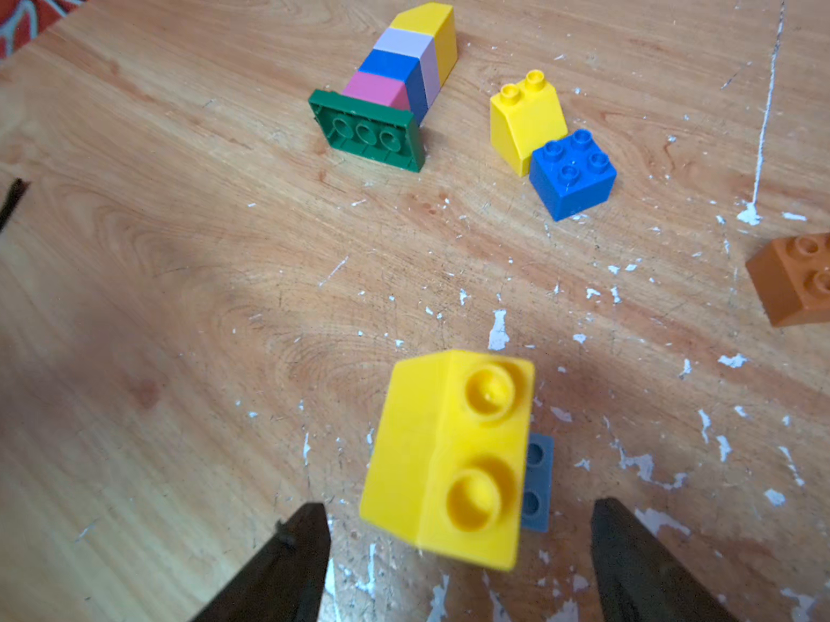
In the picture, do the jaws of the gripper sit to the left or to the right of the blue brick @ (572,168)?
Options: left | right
left
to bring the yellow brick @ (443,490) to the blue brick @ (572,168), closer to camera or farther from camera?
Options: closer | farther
farther
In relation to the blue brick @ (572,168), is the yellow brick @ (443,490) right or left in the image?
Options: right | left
left
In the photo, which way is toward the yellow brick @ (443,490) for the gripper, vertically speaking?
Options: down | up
up
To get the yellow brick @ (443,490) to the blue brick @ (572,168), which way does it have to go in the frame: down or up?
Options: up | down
up
